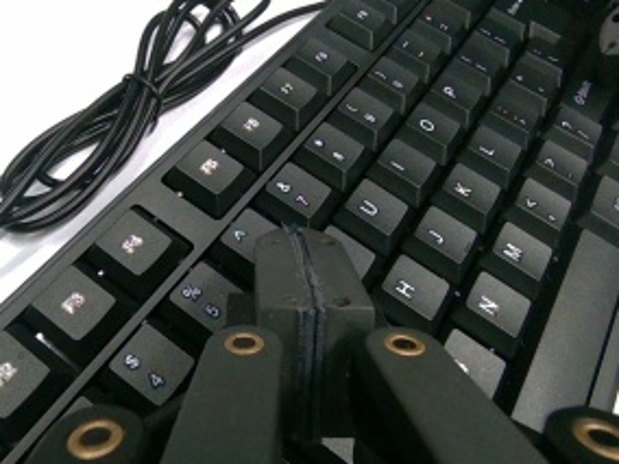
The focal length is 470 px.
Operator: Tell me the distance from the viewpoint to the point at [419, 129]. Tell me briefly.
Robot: 146 millimeters or so.
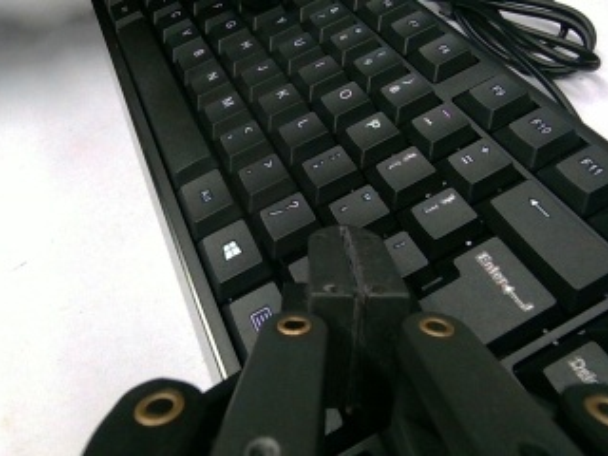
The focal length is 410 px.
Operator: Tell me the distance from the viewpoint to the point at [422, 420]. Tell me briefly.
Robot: 66 millimeters or so.
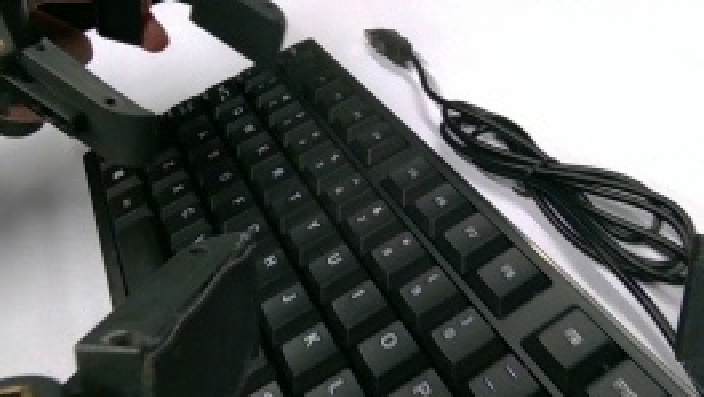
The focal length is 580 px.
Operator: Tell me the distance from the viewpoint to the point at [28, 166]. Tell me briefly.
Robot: 329 millimeters or so.
